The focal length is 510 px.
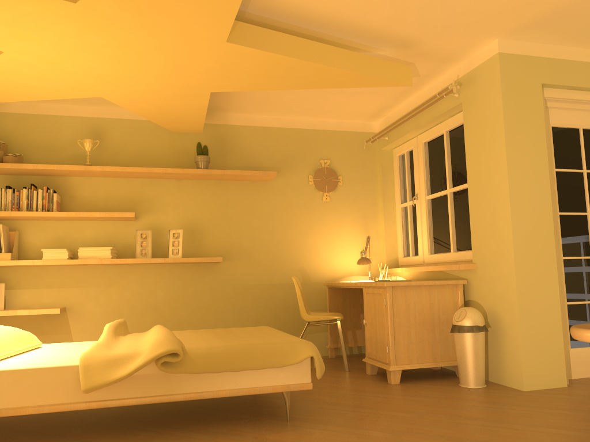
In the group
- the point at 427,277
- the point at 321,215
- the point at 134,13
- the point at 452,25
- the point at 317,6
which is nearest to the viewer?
the point at 134,13

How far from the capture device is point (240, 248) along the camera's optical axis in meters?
4.94

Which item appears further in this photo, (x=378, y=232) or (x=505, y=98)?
(x=378, y=232)

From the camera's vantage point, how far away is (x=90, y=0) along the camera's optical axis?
99.1 inches

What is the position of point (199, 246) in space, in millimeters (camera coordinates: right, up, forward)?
(-903, -237, 4837)

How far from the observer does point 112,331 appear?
10.2 feet

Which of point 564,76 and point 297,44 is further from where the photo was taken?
point 564,76

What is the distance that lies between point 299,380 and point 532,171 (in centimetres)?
216

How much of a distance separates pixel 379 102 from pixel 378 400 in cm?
280

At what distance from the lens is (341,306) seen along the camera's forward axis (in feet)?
16.3

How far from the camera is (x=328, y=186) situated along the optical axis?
17.2ft

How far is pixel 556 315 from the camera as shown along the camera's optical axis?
3.44 meters

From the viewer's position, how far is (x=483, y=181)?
12.2 feet

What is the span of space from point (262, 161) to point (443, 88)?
1.85 m

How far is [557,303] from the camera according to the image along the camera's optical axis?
136 inches

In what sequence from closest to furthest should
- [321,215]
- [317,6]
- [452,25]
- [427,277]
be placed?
1. [317,6]
2. [452,25]
3. [427,277]
4. [321,215]

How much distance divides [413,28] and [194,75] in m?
1.50

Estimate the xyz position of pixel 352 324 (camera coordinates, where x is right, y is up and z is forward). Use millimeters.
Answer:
(564, -1007, 4977)

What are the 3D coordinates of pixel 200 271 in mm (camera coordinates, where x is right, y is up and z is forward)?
(-893, -480, 4812)

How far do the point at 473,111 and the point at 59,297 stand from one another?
3.77 meters

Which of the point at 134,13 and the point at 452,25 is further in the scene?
the point at 452,25

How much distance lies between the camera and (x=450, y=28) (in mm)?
3415

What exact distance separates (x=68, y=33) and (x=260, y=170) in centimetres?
248
